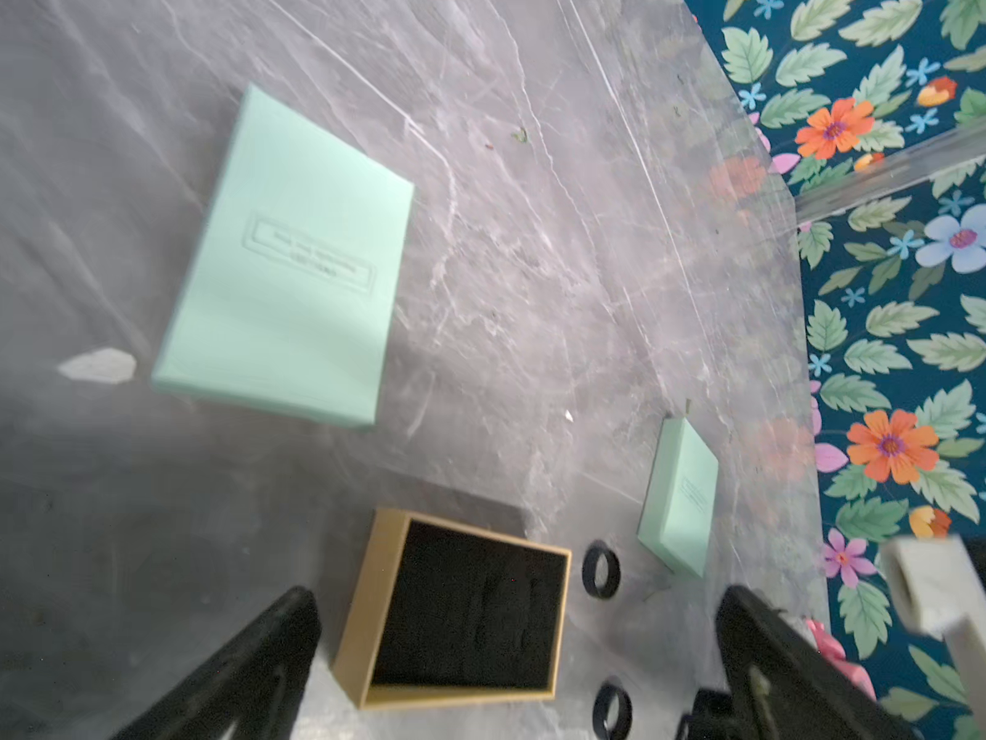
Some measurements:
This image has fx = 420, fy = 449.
Centering the tool tip on the mint-green box at (284, 309) calls for a sideways translation of 6.3 cm to the left.
Depth-wise, along the approach, the mint-green box at (284, 309) lies in front of the fingers by 4.2 cm.
In the gripper's frame, the mint-green box at (284, 309) sits relative to its pointing line, up or down, at 5.2 cm up.
